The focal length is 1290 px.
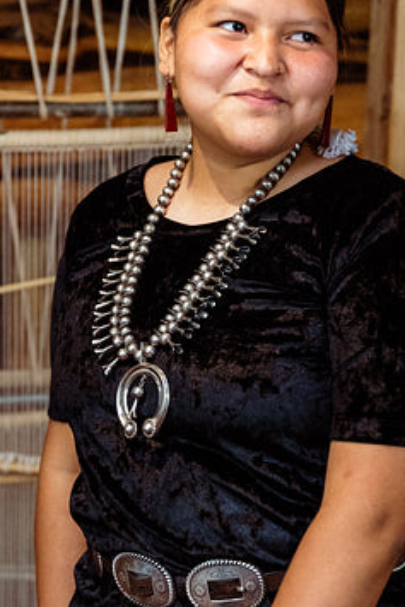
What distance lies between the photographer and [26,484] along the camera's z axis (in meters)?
2.38

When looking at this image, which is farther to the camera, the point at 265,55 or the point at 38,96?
the point at 38,96

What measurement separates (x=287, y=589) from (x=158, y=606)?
7.3 inches

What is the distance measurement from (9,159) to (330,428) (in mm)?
1212

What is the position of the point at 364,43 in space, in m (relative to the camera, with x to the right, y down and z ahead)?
(0.34, -0.55, 2.69)

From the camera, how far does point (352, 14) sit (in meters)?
2.69

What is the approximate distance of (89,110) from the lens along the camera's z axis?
2317 mm

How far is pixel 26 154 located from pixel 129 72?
487 millimetres

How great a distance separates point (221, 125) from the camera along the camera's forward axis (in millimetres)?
1225

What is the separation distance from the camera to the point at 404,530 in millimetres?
1155

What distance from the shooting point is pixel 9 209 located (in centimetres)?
225

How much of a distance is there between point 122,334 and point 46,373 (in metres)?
1.07

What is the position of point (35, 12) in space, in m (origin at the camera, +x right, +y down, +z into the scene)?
(-0.34, -0.59, 2.63)

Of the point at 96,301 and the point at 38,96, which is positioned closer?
the point at 96,301

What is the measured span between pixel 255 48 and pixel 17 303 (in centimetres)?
120

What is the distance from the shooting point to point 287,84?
121 cm

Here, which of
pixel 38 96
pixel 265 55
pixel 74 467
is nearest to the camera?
pixel 265 55

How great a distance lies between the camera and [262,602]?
48.4 inches

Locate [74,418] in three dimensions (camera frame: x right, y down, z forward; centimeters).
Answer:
(-13, 12, 135)

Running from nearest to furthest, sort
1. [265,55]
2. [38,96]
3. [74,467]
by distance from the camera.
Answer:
[265,55] < [74,467] < [38,96]

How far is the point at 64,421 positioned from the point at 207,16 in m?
0.50

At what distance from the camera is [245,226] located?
128 centimetres
